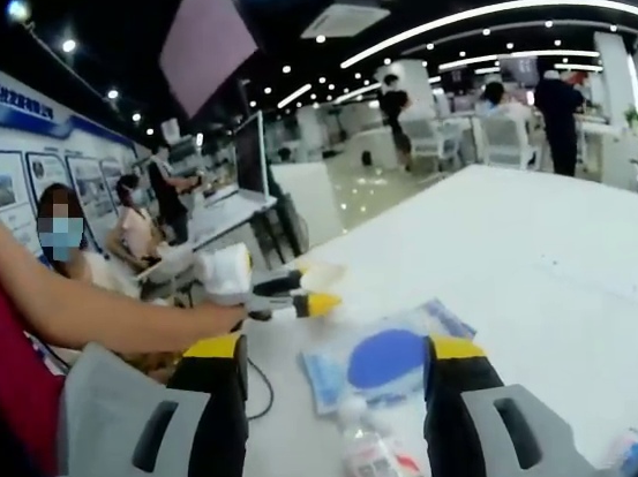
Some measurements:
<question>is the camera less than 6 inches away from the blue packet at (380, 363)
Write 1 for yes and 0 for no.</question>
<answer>0</answer>
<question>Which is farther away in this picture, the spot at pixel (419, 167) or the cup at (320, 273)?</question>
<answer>spot at pixel (419, 167)</answer>
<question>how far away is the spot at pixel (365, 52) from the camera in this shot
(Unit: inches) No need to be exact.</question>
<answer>152</answer>
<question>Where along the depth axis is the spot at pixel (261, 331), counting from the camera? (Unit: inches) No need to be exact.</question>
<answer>16</answer>
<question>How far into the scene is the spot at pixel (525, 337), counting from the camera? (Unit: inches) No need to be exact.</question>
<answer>9</answer>
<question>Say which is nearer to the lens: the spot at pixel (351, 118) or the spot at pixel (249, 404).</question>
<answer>spot at pixel (249, 404)</answer>
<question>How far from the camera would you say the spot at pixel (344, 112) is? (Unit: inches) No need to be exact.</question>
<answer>200</answer>
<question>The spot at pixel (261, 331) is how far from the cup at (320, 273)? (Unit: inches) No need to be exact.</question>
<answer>6</answer>
